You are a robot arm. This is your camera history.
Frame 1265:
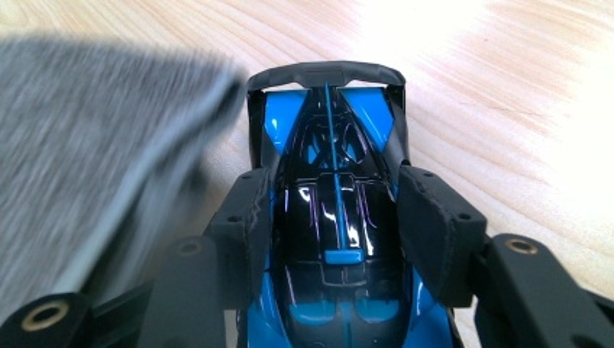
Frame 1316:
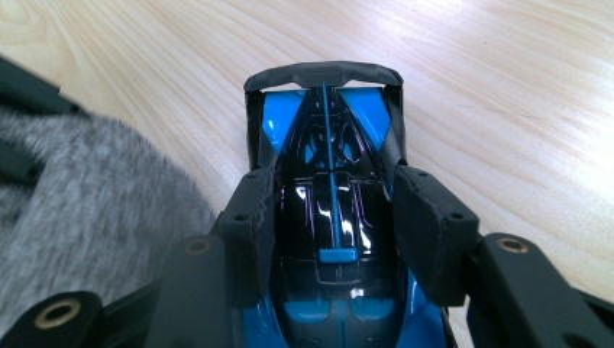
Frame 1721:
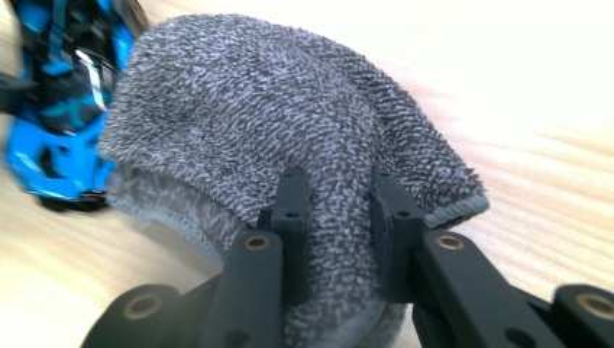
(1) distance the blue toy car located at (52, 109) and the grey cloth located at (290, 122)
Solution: approx 132 millimetres
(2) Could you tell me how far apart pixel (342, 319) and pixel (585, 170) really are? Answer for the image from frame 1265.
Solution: About 140 millimetres apart.
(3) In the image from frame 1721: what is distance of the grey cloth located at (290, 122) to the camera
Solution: 96 millimetres or so.
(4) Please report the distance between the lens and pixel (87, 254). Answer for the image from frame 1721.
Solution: I'd estimate 146 millimetres.
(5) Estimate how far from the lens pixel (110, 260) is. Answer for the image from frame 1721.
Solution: Roughly 144 millimetres from the viewpoint.
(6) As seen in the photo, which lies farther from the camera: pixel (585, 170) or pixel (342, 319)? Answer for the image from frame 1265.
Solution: Pixel (585, 170) is farther.
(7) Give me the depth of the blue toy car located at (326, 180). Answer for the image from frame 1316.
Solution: It's 93 millimetres away.
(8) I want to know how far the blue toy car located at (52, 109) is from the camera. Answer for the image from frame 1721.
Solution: It's about 152 millimetres away.
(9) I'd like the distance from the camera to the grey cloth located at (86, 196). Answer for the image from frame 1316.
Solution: 99 millimetres or so.
